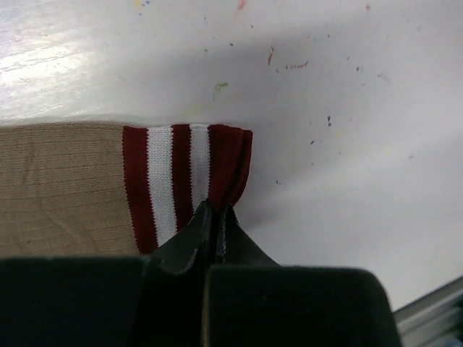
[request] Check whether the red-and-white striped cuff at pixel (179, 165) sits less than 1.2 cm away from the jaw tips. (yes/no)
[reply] No.
